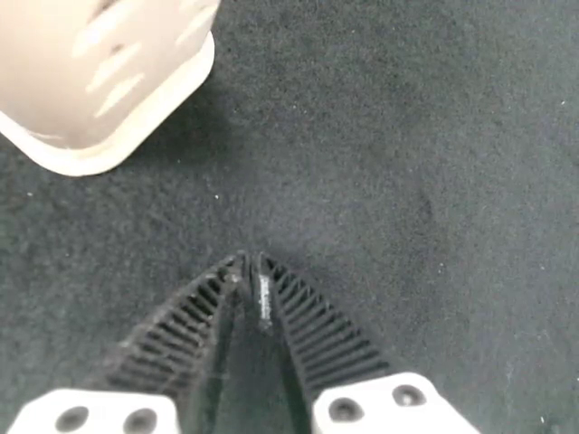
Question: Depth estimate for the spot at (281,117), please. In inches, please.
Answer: 6.1 in

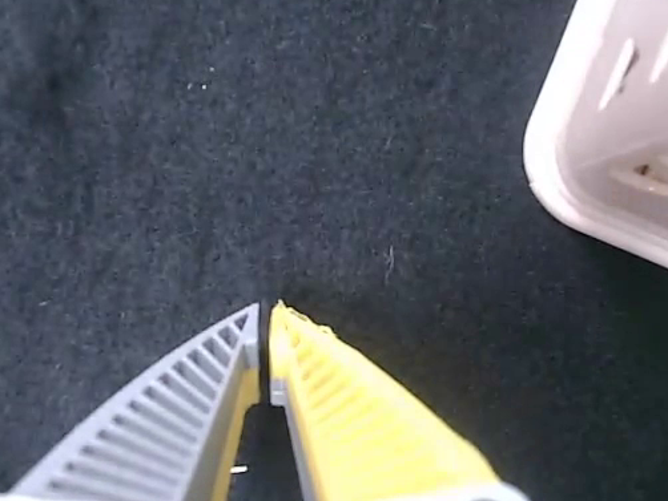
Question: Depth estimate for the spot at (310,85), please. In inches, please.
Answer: 5.5 in

